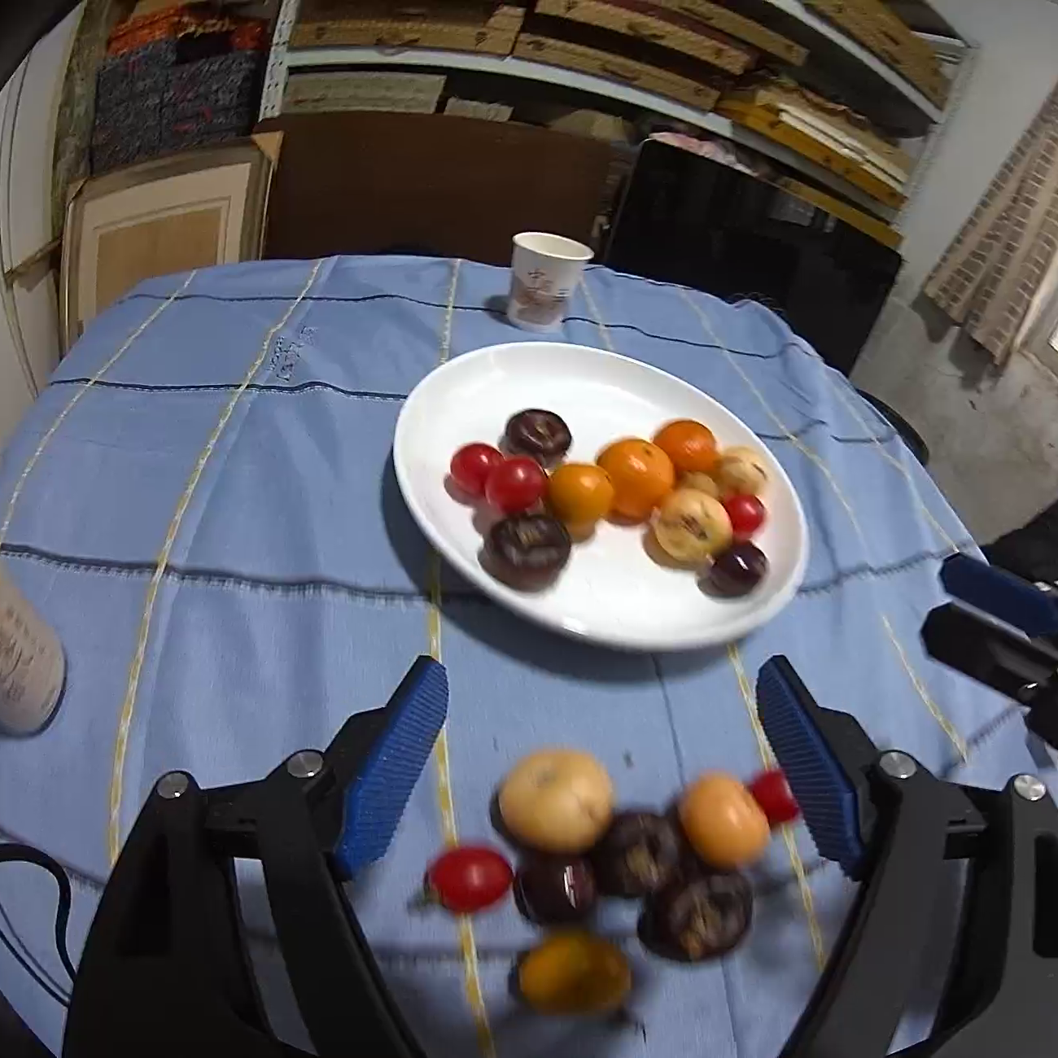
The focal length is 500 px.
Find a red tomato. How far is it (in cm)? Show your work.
Position in the image: (474, 461)
Endpoints: (459, 488), (486, 444)
Apparent size = √((486 - 459)² + (488 - 444)²) = 52 px
Actual size ≈ 2.8 cm
Depth = focal length · actual size / apparent size = 500 · 2.8 / 52 = 26.9 cm
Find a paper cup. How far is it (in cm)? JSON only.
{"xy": [547, 262], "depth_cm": 38.5}
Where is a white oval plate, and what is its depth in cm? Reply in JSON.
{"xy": [614, 596], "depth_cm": 25.9}
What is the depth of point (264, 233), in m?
0.81
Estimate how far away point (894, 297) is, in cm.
142.0
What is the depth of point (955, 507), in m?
1.31
